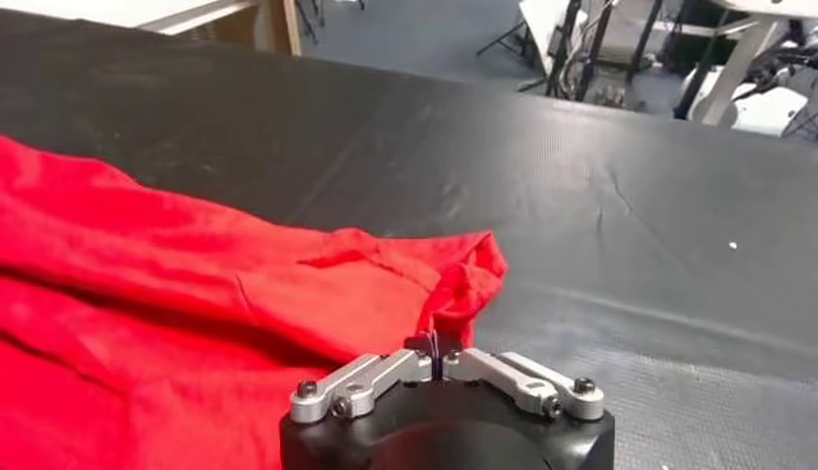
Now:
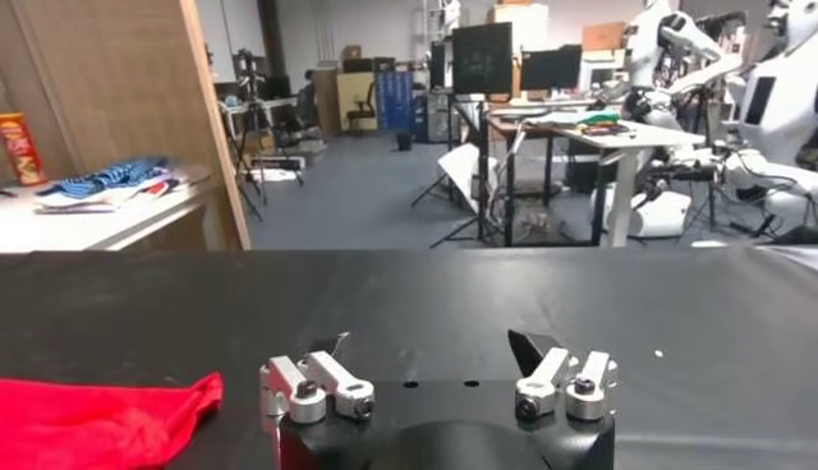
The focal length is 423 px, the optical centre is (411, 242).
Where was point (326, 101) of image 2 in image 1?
out of view
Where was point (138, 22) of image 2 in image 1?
out of view
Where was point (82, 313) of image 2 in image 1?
[127, 89]
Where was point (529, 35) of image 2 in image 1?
out of view
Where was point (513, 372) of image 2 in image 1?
[562, 229]
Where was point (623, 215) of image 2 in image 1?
[720, 102]
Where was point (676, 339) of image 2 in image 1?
[756, 233]
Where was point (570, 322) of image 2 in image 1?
[638, 193]
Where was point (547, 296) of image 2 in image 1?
[618, 162]
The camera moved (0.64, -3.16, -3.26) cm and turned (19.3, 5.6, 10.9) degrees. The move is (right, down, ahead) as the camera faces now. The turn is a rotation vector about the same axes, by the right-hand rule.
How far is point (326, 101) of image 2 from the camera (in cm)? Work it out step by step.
Same point in image 1: out of view, so can't triangulate
Depth: about 691.7 cm
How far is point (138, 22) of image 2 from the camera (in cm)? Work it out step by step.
Same point in image 1: out of view, so can't triangulate
Depth: about 130.1 cm
